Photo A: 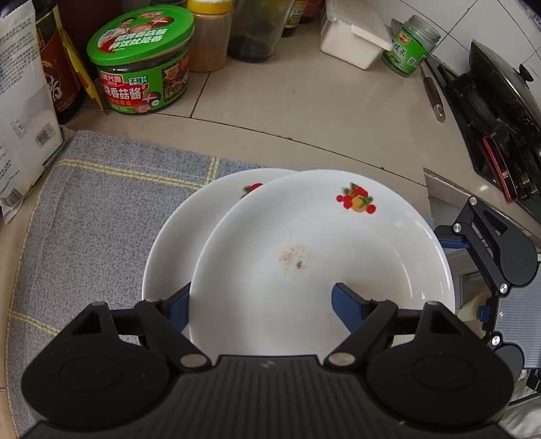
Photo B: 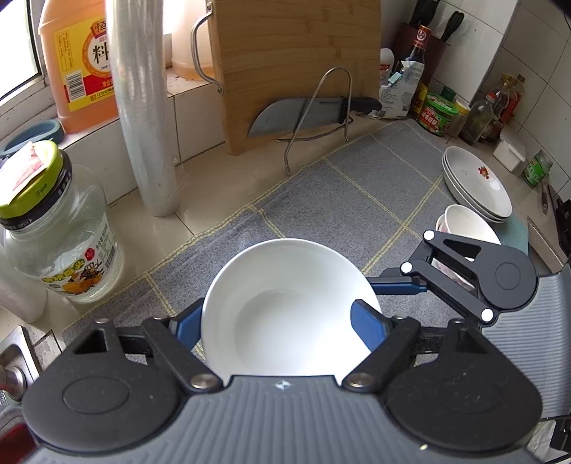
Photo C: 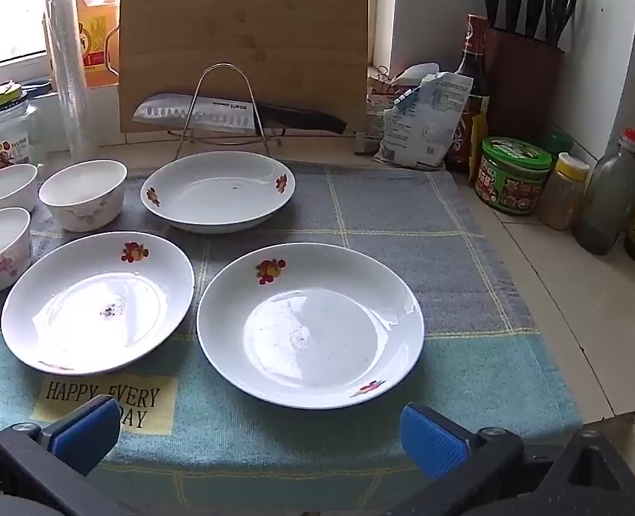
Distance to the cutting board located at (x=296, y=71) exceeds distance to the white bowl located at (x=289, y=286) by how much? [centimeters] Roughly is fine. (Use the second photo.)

12 cm

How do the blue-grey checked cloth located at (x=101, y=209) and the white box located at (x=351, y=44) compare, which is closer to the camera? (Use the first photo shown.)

The blue-grey checked cloth

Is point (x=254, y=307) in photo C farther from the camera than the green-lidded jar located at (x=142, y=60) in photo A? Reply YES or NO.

YES

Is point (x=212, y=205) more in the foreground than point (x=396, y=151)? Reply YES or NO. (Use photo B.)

YES

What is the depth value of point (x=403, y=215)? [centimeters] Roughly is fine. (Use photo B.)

36 cm

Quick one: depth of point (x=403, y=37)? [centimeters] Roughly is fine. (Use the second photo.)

46 cm

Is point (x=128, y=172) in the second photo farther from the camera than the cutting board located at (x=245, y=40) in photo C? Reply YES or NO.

NO

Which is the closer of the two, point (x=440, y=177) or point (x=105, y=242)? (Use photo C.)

Point (x=105, y=242)

